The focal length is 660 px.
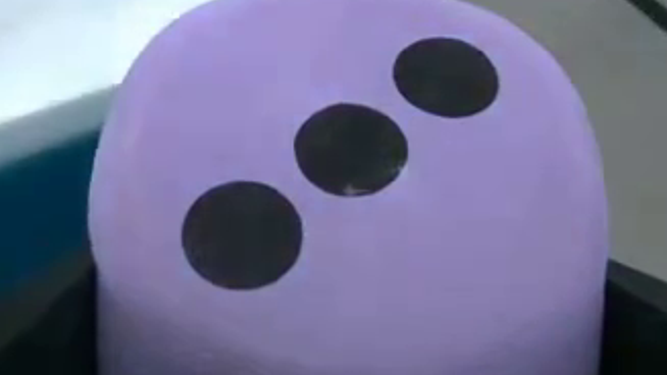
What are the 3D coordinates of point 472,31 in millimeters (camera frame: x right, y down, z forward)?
(20, -23, 98)

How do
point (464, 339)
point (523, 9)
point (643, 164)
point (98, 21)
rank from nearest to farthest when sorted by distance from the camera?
point (464, 339) → point (98, 21) → point (643, 164) → point (523, 9)

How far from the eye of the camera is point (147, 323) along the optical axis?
0.282 ft

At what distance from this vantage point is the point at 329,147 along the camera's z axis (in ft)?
0.296

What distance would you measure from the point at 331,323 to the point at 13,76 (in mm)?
271

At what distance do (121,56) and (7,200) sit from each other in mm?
123

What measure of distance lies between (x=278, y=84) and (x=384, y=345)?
38 mm

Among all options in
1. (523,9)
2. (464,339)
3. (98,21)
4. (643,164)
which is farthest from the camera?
(523,9)

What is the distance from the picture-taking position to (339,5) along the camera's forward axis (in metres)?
0.099

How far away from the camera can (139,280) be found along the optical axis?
0.086 meters

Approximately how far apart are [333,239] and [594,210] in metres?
0.036

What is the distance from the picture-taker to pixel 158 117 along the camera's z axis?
92mm

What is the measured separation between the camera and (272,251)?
0.282 feet

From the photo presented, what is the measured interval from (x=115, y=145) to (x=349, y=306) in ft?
0.131

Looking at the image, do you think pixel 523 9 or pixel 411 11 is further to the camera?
pixel 523 9

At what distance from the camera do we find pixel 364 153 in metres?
0.090

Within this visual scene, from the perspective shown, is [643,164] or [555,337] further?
[643,164]

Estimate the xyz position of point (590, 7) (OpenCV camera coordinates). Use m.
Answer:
(0.675, -0.478, 1.788)

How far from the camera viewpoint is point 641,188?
1.462 metres

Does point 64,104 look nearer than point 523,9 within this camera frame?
Yes

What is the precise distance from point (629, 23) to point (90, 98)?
1.816 metres

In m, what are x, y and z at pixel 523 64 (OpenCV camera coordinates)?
(0.027, -0.018, 0.097)

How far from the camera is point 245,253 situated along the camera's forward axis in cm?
8.6
